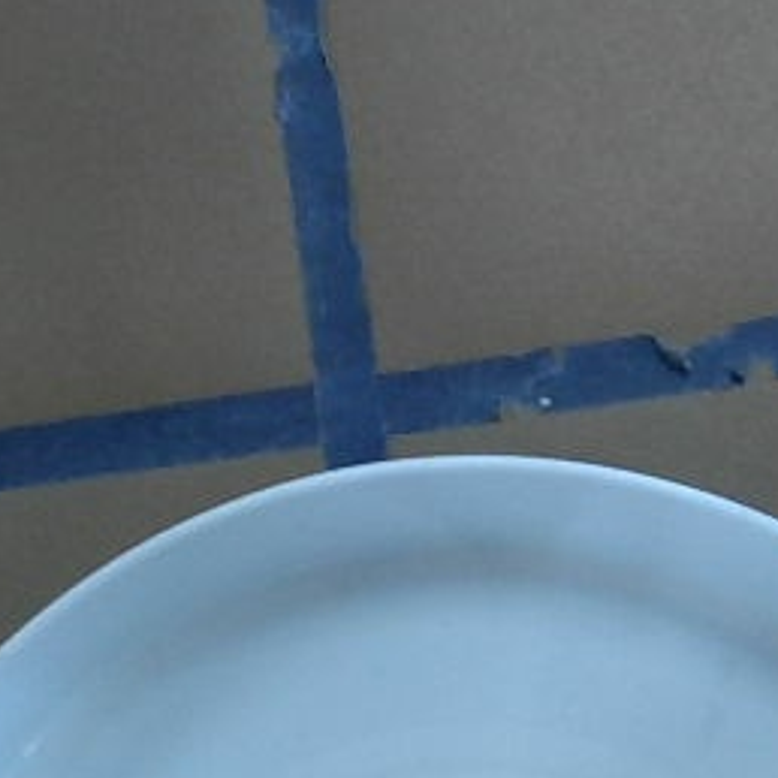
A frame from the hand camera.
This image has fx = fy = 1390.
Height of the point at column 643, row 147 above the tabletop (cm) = 0.0
